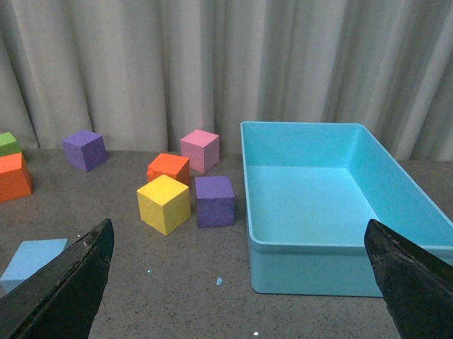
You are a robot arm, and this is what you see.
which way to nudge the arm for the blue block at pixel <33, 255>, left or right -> Left
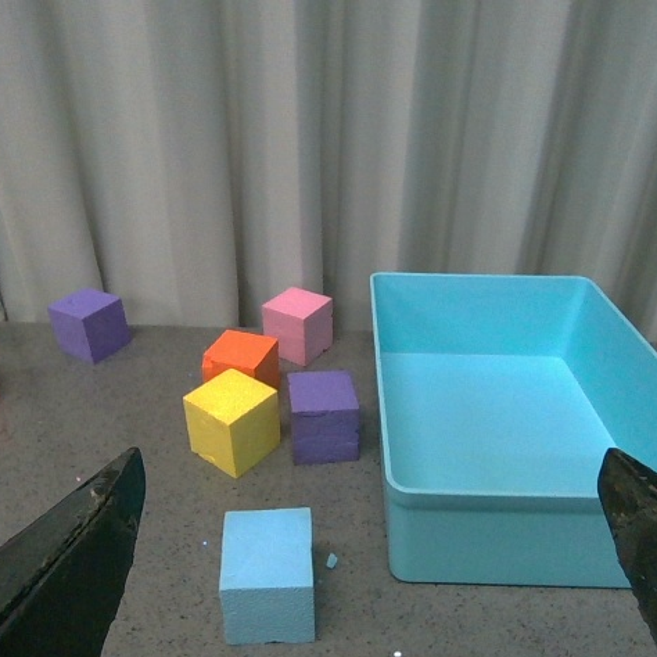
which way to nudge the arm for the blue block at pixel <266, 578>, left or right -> Left
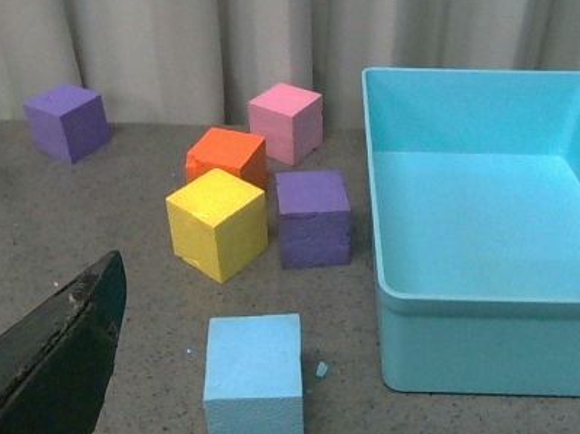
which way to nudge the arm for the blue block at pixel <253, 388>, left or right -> Left
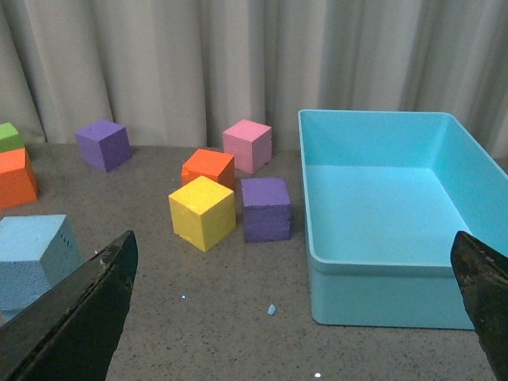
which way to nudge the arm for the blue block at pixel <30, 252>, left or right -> Left
